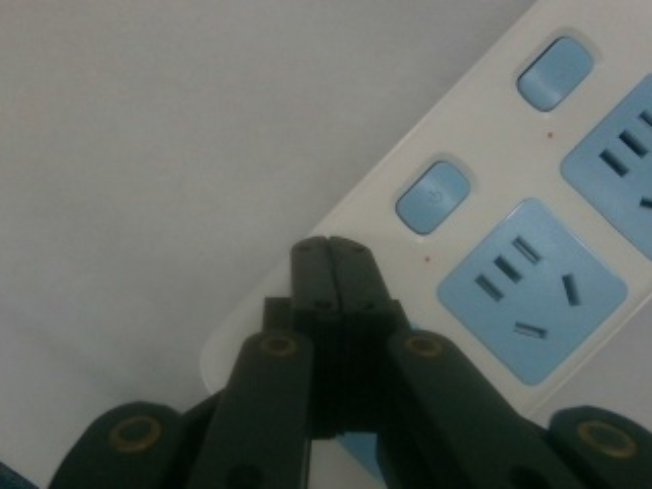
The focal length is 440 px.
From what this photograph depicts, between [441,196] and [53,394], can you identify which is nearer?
[441,196]

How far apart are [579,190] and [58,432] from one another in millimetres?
168

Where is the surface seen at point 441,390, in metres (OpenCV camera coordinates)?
(0.016, 0.020, 0.062)

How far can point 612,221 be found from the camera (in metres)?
0.112

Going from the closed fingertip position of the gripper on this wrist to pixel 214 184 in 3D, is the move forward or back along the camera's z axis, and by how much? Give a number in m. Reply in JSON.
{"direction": "forward", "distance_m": 0.025}

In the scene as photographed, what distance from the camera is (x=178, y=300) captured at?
5.43 inches

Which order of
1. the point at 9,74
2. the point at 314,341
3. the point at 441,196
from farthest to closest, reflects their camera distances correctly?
1. the point at 9,74
2. the point at 441,196
3. the point at 314,341

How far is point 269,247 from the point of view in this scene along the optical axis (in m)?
0.139

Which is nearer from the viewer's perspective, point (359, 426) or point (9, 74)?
point (359, 426)

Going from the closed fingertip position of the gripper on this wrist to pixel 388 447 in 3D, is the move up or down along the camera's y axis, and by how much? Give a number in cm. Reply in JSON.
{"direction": "down", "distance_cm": 2.7}

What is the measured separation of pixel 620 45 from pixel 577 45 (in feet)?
0.033

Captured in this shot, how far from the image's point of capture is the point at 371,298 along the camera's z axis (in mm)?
79

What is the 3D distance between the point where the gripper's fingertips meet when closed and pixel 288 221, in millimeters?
32

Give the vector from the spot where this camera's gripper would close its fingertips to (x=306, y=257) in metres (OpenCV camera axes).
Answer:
(-0.003, -0.004, -0.022)

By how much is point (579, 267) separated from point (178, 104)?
12.1 cm

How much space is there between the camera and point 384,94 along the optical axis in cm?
14.0

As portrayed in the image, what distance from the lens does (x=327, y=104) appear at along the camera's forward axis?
0.139 meters

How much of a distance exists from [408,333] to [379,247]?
37 mm

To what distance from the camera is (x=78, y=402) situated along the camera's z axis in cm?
13.7

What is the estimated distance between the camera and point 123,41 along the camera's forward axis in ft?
0.443

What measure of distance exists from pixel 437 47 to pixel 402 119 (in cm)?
2.4

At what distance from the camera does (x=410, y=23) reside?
14.0 cm

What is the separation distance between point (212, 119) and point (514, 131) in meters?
0.086

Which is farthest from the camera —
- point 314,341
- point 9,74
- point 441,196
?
point 9,74

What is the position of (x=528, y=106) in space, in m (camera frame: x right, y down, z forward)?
(0.049, -0.033, 0.111)

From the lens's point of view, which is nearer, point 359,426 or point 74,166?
point 359,426

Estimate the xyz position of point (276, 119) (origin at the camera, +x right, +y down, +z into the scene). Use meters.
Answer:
(-0.016, -0.039, 0.138)
